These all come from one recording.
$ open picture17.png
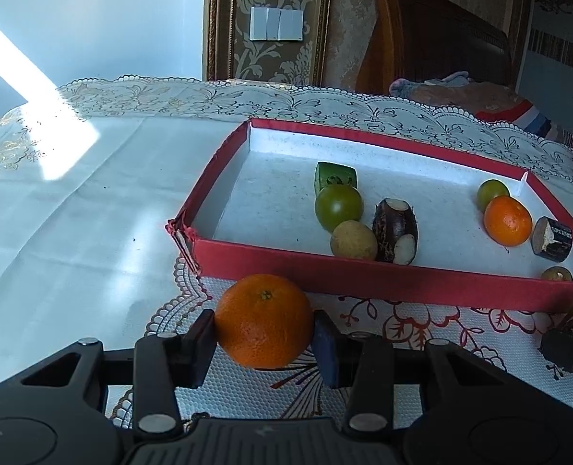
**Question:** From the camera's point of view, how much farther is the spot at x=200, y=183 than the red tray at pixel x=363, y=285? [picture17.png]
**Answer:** Around 1.3 inches, I think.

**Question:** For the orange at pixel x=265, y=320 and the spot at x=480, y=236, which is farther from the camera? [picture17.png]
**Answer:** The spot at x=480, y=236, by depth.

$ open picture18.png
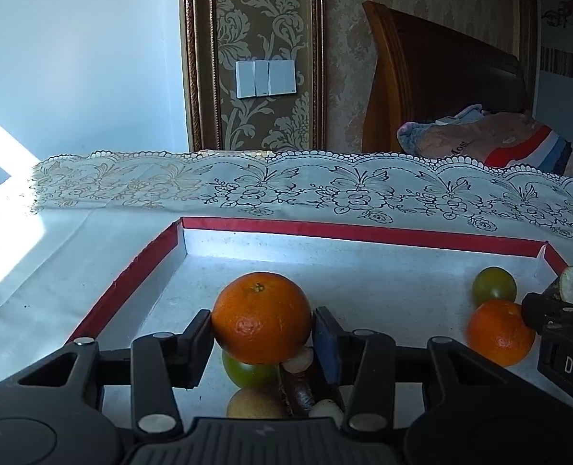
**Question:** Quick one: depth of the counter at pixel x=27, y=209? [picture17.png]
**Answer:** About 9.1 inches from the camera.

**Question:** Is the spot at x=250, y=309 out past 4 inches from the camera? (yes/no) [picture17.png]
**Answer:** Yes.

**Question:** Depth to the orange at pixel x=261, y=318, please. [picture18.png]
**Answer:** 5.2 inches.

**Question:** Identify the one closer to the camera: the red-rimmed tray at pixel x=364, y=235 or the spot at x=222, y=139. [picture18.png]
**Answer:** The closer one is the red-rimmed tray at pixel x=364, y=235.

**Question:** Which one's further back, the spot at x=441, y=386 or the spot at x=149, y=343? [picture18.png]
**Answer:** The spot at x=149, y=343 is farther.

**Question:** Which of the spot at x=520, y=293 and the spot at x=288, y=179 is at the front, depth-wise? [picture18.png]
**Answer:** The spot at x=520, y=293.

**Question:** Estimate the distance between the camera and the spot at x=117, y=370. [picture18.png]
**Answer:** That's 3.4 inches.

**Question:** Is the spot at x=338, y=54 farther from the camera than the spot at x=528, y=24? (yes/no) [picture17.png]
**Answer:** No.

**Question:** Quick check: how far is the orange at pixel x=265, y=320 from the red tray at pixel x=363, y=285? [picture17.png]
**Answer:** My estimate is 3.2 inches.

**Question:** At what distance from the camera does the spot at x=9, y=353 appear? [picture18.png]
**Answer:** I'd say 6.9 inches.

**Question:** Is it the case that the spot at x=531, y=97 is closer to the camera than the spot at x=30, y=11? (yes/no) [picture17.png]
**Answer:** No.

